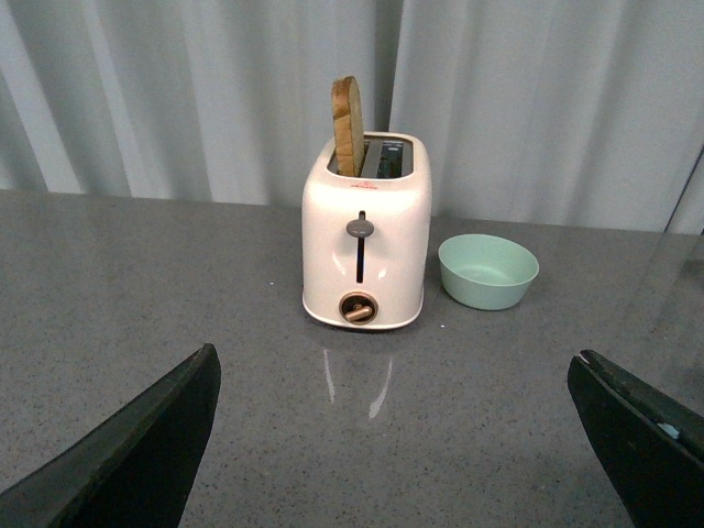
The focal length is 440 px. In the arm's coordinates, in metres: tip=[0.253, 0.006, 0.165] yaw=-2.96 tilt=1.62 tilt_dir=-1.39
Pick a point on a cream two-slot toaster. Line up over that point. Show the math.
Cream two-slot toaster: pixel (365, 222)
Going straight down, the gripper lands: below the image
Gap right in the image: about 0.007 m
Gap up in the image: about 0.282 m
Image right, in the arm's axes = (cos(yaw), sin(yaw)) = (cos(-2.96), sin(-2.96)) = (-0.984, -0.181)
Image up, in the arm's axes = (-sin(yaw), cos(yaw)) = (0.181, -0.984)
Move = gap right * image right + gap up * image up = 0.007 * (-0.984, -0.181) + 0.282 * (0.181, -0.984) = (0.044, -0.279) m
Target = tip + move = (0.253, 0.006) + (0.044, -0.279) = (0.297, -0.273) m
Distance to move = sqrt(0.044^2 + (-0.279)^2) = 0.282 m
Lined up before moving (within 0.02 m)? 0.282 >= 0.02, so no
